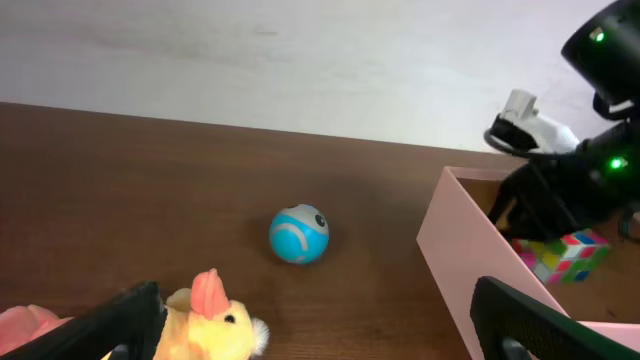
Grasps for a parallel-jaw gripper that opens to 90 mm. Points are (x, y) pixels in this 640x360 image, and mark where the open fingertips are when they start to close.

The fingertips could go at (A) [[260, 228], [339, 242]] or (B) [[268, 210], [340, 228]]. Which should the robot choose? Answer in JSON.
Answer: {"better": "A", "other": "slips"}

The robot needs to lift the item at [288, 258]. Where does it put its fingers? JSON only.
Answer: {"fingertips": [[260, 236], [336, 240]]}

